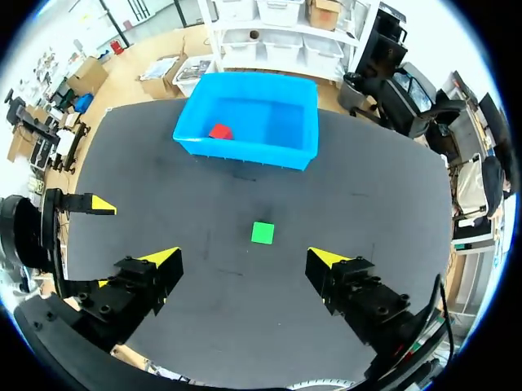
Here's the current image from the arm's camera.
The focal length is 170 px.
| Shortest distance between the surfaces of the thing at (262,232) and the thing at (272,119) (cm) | 9.2 |
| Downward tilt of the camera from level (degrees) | 77 |
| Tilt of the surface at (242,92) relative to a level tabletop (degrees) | 84 |
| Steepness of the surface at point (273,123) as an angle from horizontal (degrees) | 1 |
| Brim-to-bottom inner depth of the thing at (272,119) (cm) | 7.0 |
